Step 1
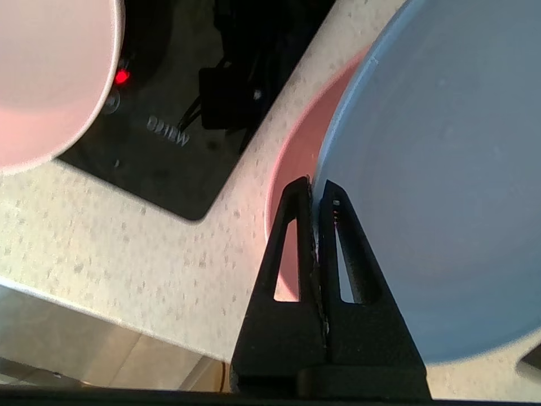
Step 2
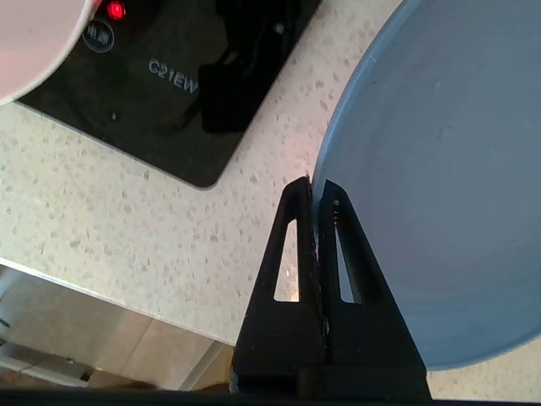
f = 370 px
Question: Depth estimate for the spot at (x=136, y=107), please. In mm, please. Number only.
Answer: 162

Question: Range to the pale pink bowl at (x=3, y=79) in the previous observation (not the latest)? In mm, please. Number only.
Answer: 163

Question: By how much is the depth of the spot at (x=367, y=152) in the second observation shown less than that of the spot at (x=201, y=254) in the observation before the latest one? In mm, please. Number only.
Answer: 77

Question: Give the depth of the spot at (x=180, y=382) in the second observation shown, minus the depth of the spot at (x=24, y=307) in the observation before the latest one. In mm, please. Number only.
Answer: 218

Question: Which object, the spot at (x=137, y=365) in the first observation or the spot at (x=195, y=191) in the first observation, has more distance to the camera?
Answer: spot at (x=137, y=365) in the first observation

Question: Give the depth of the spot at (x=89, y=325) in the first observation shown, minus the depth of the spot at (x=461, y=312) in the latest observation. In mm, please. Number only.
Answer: 1200

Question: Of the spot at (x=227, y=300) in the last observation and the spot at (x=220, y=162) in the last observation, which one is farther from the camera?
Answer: spot at (x=227, y=300) in the last observation

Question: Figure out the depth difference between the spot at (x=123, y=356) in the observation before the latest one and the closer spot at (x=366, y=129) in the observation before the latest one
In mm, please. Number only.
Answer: 1323

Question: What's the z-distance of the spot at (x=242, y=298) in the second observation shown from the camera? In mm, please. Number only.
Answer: 230

